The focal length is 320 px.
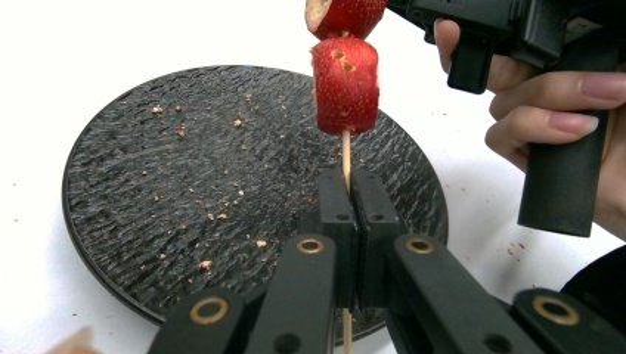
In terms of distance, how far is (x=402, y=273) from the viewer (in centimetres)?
6.6

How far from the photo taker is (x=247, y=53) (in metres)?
0.313

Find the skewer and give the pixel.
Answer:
(344, 158)

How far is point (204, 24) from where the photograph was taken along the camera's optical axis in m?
0.334

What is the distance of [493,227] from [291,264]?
0.207 meters

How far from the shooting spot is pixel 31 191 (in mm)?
161

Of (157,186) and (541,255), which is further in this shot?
(541,255)

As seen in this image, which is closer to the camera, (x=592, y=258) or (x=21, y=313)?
(x=21, y=313)

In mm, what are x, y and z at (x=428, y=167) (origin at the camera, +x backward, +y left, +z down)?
(-217, -78, -7)

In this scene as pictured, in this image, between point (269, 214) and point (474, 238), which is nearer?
point (269, 214)

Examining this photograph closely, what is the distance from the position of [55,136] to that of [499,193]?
0.310 m

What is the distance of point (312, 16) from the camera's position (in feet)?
0.332

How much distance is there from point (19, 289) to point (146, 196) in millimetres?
59

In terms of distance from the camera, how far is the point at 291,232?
16.9 centimetres

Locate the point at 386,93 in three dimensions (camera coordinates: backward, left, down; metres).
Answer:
(-0.325, -0.074, -0.085)

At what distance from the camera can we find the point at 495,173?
27.2 centimetres

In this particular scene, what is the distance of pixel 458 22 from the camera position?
0.148 meters

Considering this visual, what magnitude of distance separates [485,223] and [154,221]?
210 millimetres
